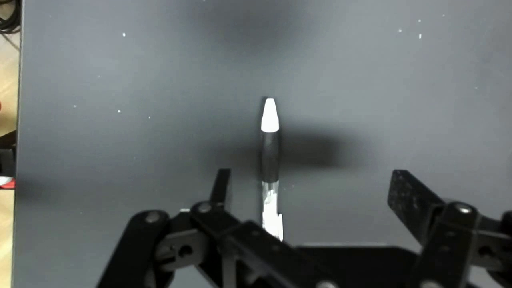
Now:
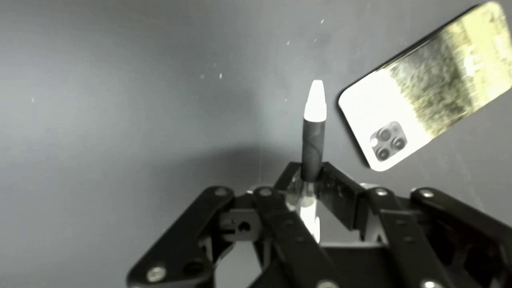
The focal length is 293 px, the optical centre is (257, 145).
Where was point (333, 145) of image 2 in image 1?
[499, 154]
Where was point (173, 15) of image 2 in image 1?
out of view
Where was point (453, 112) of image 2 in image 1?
out of view
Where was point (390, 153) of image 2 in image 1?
out of view
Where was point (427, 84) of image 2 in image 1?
out of view
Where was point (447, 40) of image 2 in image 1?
out of view
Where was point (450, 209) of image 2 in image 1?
on the gripper
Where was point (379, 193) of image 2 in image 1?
on the gripper
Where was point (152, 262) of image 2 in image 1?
on the gripper
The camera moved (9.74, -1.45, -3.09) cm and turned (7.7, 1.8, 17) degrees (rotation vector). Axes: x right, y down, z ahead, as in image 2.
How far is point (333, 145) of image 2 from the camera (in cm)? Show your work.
Match in image 1: (499, 154)
Lens distortion: small
With the camera's turn undone = (499, 154) rotated by (-7.7, -1.8, -17) degrees = (481, 124)
Shift in x = 481 - 333 = 148 px
Pixels from centre = 481 - 257 = 224 px
Depth = (focal length * move right - pixels from centre * move ahead) / shift = (293 * 9.74 - 224 * (-3.09)) / 148 = (2853.82 - (-692.16)) / 148 = 3545.98 / 148 = 24.0 cm
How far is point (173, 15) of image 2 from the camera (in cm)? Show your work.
Match in image 1: out of view, so can't triangulate
Depth by eye: about 20.0 cm
